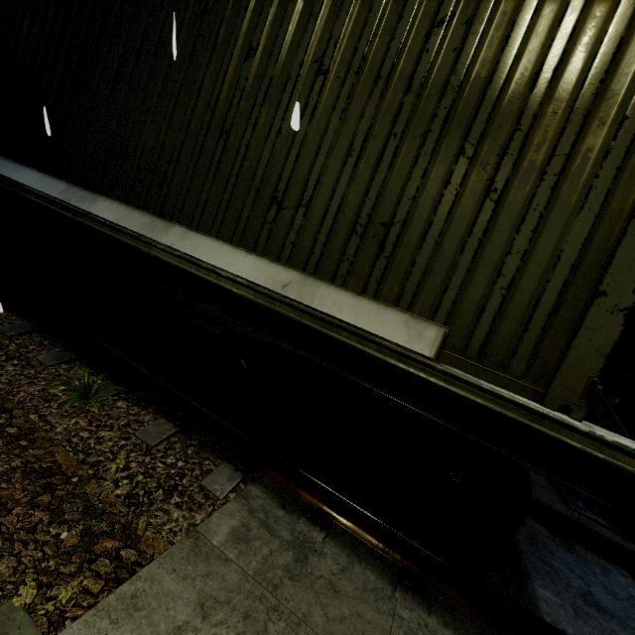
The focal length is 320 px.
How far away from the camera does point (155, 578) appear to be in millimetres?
1620

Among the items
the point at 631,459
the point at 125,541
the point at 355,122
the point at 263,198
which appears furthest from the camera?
the point at 263,198

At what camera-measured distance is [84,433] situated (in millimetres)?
2566

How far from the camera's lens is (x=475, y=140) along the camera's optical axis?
2268mm

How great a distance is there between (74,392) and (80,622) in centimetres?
196

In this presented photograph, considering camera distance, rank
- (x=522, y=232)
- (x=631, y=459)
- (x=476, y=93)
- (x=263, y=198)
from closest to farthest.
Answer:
(x=631, y=459)
(x=522, y=232)
(x=476, y=93)
(x=263, y=198)

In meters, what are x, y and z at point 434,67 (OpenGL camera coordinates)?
(0.89, 1.90, -2.42)

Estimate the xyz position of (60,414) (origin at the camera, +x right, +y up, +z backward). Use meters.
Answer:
(-2.10, -0.79, -2.60)

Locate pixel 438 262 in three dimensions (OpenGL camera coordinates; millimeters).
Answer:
(897, 410, -2361)

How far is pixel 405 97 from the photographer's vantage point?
2.47 m

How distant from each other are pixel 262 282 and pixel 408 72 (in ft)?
6.63

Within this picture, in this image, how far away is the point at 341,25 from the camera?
2.70 meters

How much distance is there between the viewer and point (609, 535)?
4.15 metres

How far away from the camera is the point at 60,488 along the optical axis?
203 cm

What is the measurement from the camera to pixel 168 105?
3.44 m

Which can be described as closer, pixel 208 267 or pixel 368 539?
pixel 368 539

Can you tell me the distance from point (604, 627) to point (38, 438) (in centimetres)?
461

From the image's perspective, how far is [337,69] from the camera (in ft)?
8.96

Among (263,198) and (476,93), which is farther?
(263,198)

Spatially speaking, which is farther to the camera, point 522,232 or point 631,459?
point 522,232

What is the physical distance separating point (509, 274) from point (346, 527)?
220cm

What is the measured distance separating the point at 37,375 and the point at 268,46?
12.6 ft

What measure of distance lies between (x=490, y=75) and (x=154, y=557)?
3.82m
